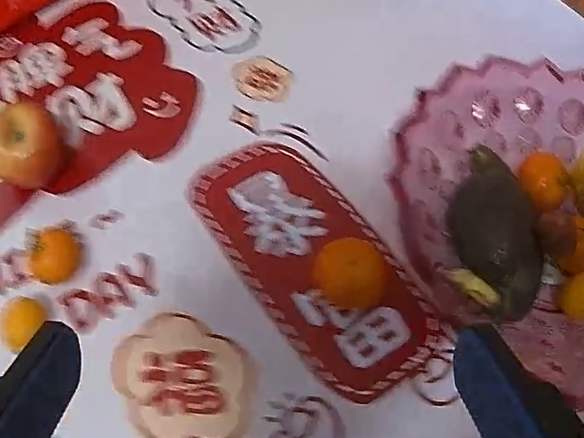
If a robot misplaced the red apple near <23, 143> onto the orange near <349, 274>'s location, which direction in the image fixes it, right or left? Answer in JSON.
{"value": "left"}
Would taping a card over the right half of the image leave the red apple near <23, 143> mostly uncovered? Answer in JSON.
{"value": "yes"}
